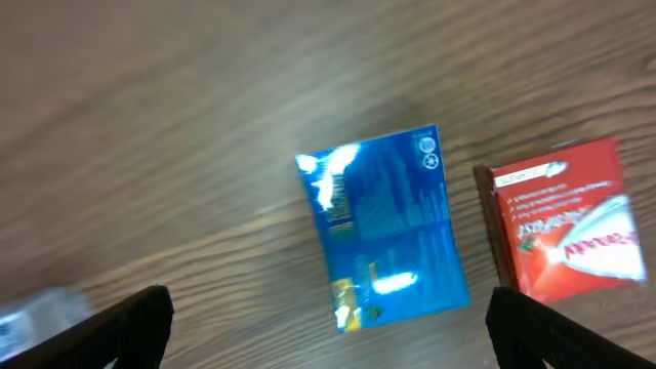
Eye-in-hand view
### Can you see if the blue box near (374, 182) is left of the fingertips?
no

### Does the TCP fall short of the blue box after 15 cm along its heading?
no

